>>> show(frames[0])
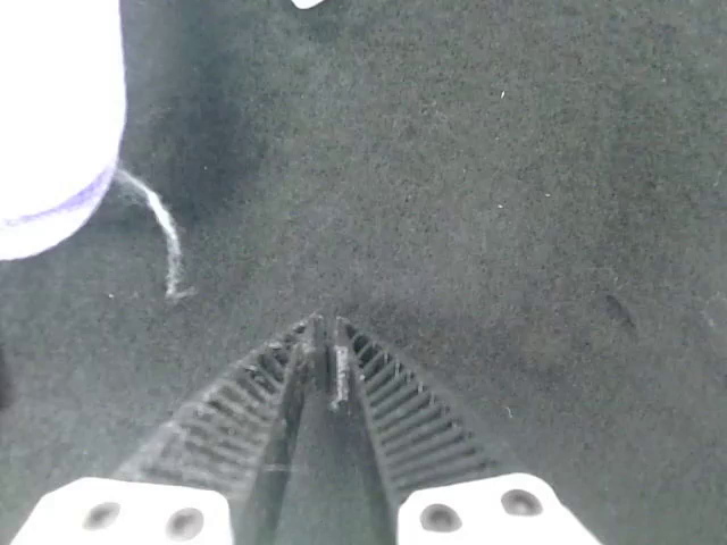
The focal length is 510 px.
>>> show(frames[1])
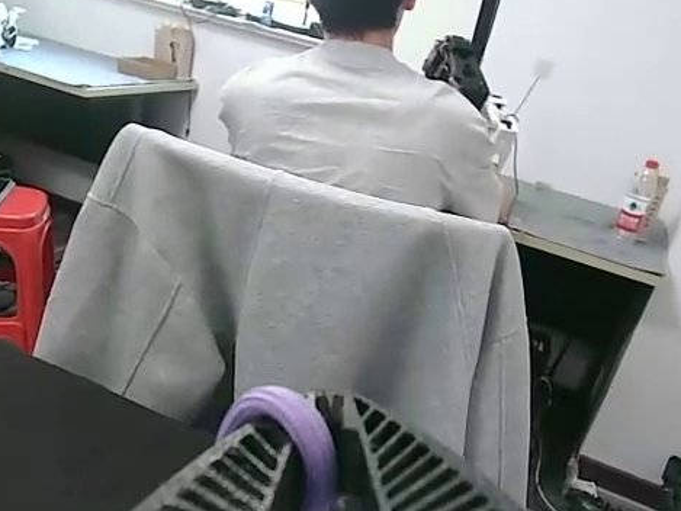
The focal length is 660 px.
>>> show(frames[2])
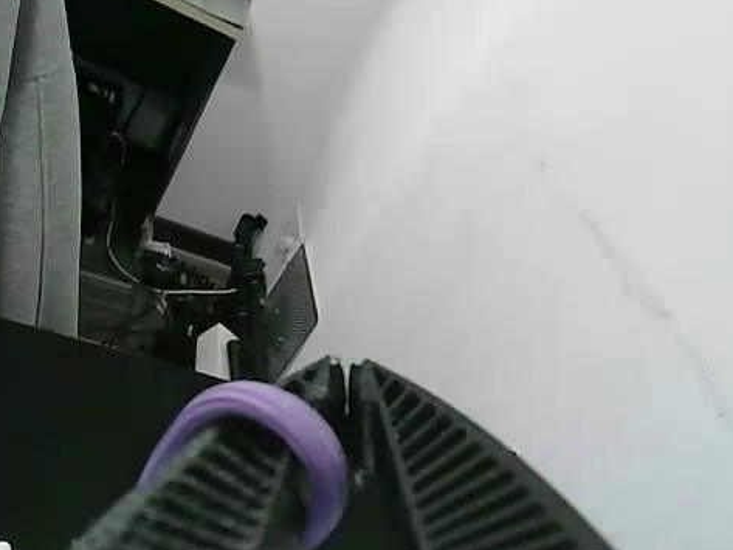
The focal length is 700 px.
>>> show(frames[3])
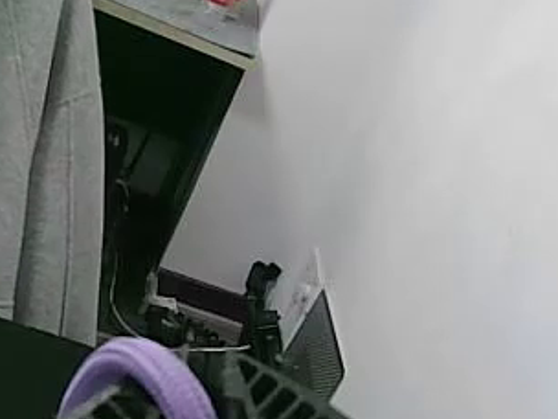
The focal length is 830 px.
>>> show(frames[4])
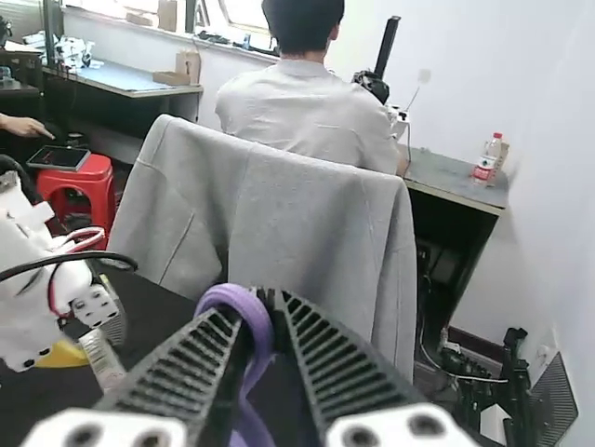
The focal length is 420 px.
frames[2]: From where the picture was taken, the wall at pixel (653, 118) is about 0.759 meters away.
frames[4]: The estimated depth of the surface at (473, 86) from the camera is 1.724 meters.
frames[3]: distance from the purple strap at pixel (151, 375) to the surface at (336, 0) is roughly 1.786 meters
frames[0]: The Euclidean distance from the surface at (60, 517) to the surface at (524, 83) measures 0.163 meters.
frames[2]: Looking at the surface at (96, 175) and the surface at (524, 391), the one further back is the surface at (96, 175).
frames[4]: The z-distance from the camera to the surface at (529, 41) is 1.592 meters.
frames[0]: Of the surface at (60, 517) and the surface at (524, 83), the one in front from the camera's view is the surface at (60, 517).
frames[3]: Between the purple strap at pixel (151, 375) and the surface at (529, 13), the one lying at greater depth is the surface at (529, 13).
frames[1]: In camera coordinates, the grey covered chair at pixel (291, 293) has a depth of 0.730 meters.
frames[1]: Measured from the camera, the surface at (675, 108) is 1.683 meters away.
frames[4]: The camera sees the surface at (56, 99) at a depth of 2.244 meters.
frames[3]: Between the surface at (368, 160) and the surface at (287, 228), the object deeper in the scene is the surface at (287, 228).
